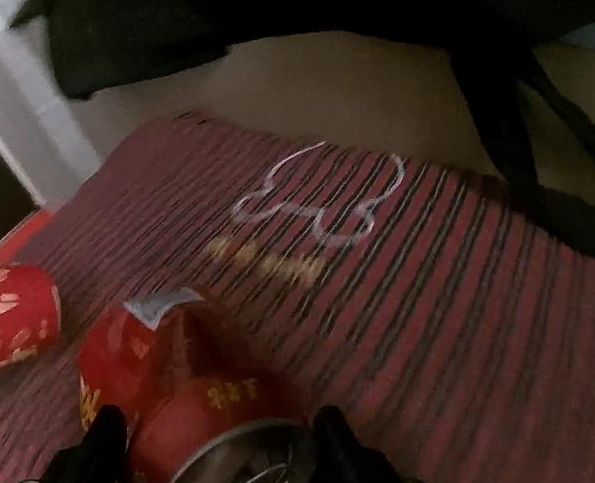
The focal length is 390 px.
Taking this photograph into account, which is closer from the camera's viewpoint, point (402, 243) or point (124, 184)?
point (402, 243)

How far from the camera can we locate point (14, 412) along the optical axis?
176 millimetres

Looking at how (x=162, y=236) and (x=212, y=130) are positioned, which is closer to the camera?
(x=162, y=236)

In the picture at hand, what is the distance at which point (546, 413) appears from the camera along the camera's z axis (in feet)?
0.394

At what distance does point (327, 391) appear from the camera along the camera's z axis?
6.02 inches

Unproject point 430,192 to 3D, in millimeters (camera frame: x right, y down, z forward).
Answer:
(84, -33, 237)

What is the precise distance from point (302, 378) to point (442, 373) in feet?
0.198

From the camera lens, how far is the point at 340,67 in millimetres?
274

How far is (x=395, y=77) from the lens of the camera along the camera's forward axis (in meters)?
0.250

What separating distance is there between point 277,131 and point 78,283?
22.4cm

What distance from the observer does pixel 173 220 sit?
287 mm

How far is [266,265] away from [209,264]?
3.8 centimetres

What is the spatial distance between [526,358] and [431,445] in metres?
0.057

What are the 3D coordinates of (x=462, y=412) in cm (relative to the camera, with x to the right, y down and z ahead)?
(6.6, 6.1, 13.2)

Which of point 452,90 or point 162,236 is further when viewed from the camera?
point 162,236

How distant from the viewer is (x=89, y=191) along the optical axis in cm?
38.3

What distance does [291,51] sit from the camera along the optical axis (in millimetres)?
291

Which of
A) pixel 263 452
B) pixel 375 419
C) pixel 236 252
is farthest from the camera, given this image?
pixel 236 252

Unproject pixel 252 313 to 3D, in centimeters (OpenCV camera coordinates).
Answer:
(-2.3, 3.6, 19.6)

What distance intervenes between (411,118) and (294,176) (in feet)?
0.318

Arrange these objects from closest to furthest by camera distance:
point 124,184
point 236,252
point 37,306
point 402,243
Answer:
point 37,306
point 402,243
point 236,252
point 124,184

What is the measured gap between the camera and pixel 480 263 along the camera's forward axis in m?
0.185

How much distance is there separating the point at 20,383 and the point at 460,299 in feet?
0.865
